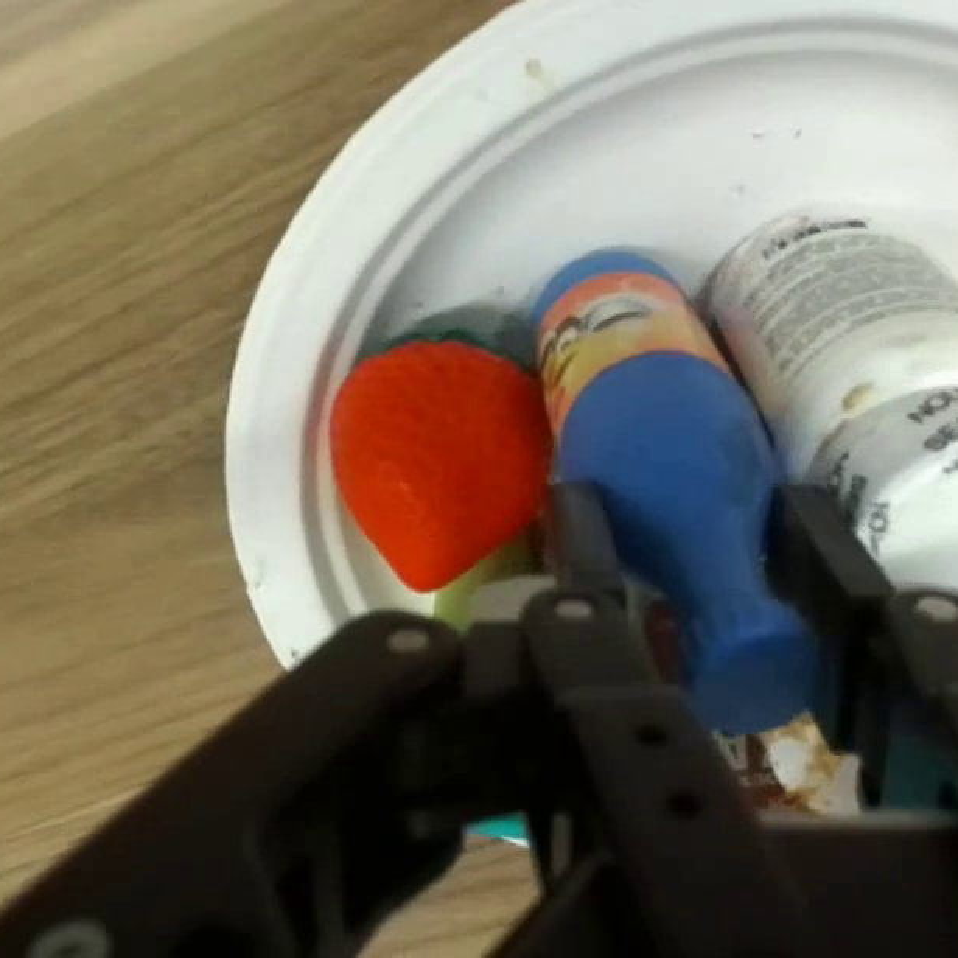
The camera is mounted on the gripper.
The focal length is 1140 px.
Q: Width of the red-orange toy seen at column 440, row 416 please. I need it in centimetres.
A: Around 4.1 centimetres.
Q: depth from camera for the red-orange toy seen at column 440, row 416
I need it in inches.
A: Around 7.9 inches.
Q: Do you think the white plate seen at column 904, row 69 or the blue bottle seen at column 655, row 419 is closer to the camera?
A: The blue bottle.
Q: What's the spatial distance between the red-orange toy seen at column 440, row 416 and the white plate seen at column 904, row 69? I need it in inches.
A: Around 4.0 inches.
